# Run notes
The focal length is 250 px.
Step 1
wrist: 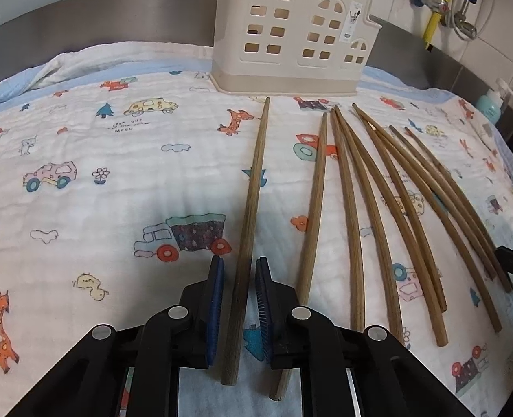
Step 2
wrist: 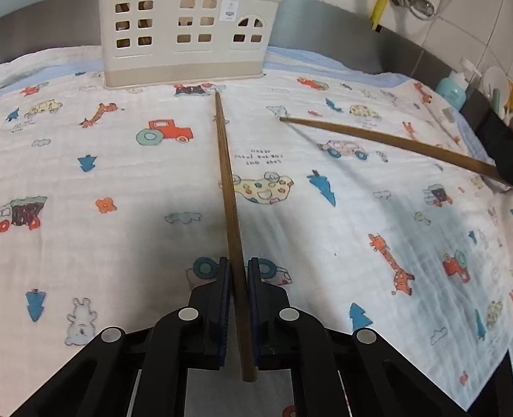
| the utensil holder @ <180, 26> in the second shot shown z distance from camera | 18.7 centimetres. |
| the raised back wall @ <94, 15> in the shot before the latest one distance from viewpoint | 19.5 centimetres. |
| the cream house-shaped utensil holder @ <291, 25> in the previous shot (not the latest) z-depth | 18.7 centimetres. |
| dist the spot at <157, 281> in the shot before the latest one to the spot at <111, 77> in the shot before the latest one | 25.1 centimetres. |
